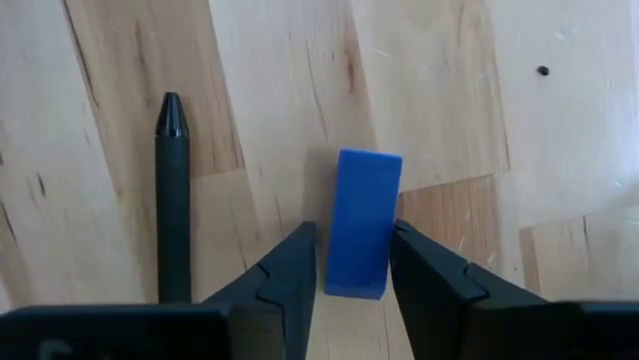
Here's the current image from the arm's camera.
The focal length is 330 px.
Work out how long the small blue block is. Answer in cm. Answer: 4.4 centimeters
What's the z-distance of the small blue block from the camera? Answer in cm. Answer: 9.5 centimeters
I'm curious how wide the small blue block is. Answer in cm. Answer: 1.8 centimeters
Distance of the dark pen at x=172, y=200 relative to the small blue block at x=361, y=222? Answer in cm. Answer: 5.9 centimeters
